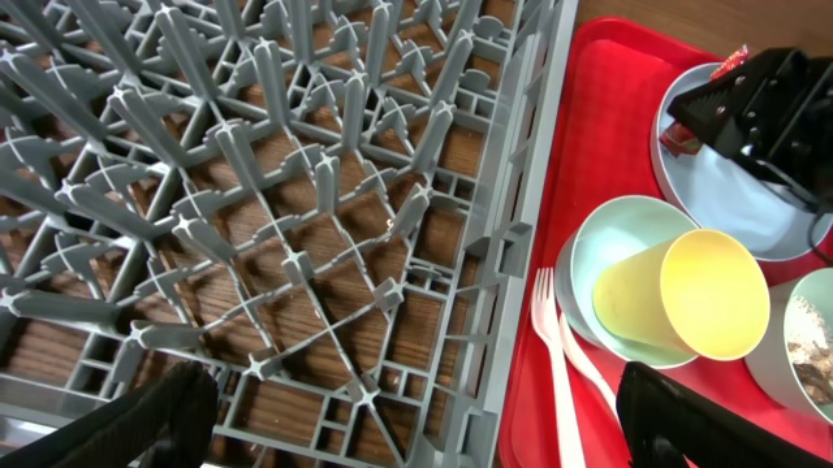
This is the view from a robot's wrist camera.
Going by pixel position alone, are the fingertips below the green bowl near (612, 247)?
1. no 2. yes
2
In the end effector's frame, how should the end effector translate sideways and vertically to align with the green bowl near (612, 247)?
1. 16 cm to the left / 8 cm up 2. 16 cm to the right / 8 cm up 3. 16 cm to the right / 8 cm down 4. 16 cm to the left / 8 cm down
3
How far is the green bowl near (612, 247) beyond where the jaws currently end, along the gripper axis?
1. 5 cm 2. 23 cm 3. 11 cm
2
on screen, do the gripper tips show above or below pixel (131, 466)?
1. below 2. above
2
